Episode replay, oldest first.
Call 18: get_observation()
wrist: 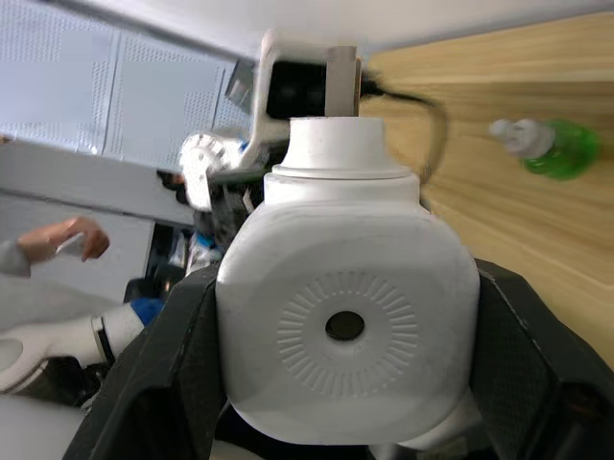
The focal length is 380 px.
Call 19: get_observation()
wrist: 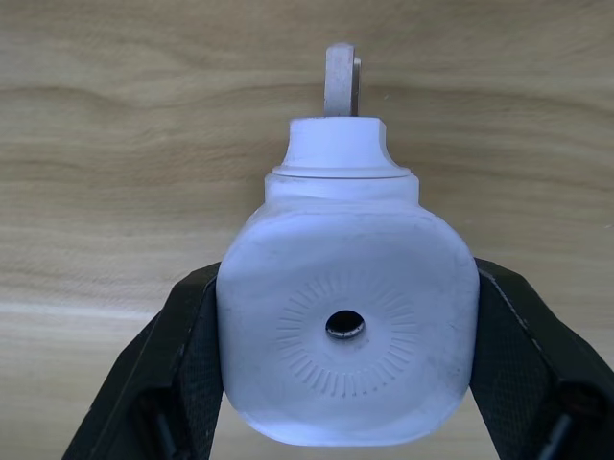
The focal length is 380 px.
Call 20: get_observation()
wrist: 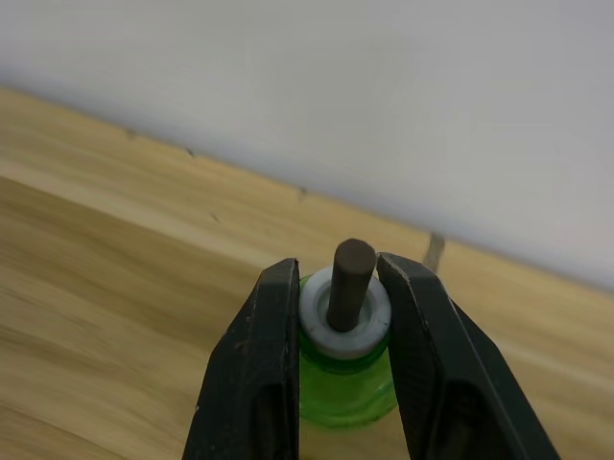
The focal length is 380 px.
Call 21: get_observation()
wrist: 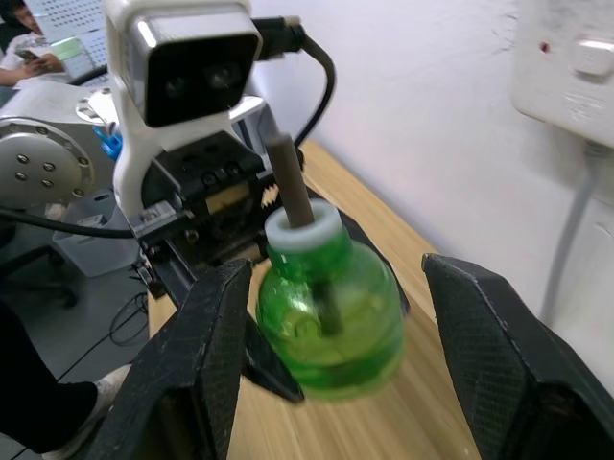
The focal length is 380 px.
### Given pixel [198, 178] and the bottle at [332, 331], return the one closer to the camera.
bottle at [332, 331]

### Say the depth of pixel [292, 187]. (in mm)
104

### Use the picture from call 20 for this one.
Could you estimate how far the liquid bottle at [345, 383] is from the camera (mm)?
94

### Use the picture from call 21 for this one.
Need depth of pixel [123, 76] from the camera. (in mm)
134

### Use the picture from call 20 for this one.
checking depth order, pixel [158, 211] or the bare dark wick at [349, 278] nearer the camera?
bare dark wick at [349, 278]

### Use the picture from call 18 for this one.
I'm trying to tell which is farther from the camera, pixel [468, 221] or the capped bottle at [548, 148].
pixel [468, 221]

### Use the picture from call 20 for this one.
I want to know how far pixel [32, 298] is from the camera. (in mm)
154

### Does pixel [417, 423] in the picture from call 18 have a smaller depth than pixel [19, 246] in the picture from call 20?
yes

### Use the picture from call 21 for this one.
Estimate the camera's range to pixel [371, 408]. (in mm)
281

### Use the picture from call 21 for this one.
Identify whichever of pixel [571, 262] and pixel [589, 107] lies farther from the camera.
pixel [571, 262]

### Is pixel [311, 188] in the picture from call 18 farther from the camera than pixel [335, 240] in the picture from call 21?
no

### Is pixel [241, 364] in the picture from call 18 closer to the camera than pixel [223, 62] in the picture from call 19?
yes

